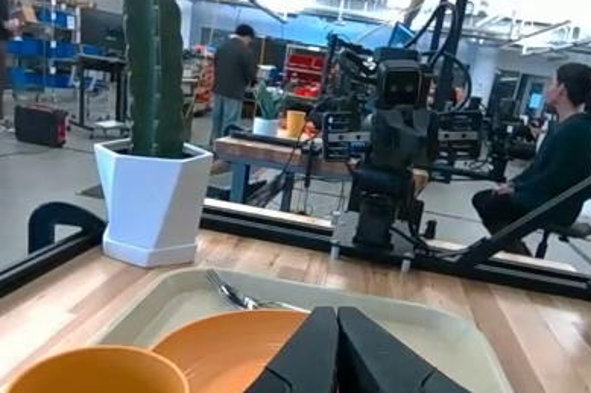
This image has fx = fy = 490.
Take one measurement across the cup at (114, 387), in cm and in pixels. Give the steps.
Physical span: about 7.9 cm
Endpoints: (8, 387), (189, 387)
Apparent span = 189 - 8 = 181 px
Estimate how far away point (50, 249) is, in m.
0.600
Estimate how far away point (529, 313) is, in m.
0.654
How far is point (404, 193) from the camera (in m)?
0.726
